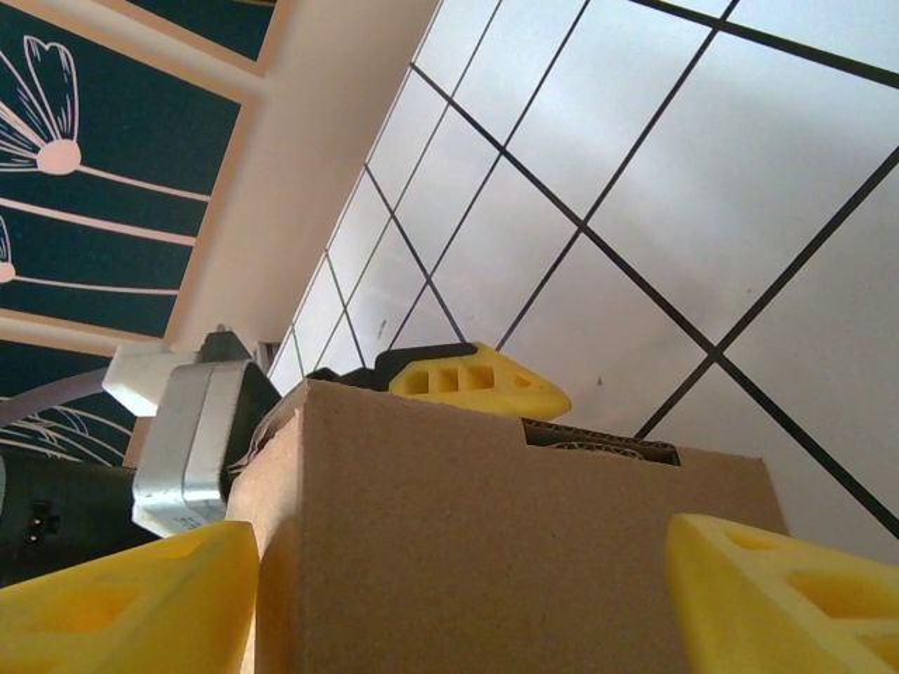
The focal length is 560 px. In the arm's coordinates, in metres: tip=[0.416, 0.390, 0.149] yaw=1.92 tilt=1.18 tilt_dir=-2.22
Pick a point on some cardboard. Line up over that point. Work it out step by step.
Cardboard: pixel (431, 544)
Where the gripper would land: (812, 562)
Error right in the picture ≈ -0.016 m
Error up in the picture ≈ 0.002 m
Picture right, in the arm's axes = (cos(yaw), sin(yaw)) = (cos(1.92), sin(1.92)) = (-0.342, 0.940)
Picture up, in the arm's axes = (-sin(yaw), cos(yaw)) = (-0.940, -0.342)
Move = error right × picture right + error up × picture up = -0.016 × (-0.342, 0.940) + 0.002 × (-0.940, -0.342) = (0.004, -0.016) m
Goal = tip + move = (0.416, 0.390) + (0.004, -0.016) = (0.420, 0.374) m
Distance to move = √(0.004² + (-0.016)²) = 0.016 m
Lined up before moving (within 0.02 m)? 0.016 < 0.02, so yes
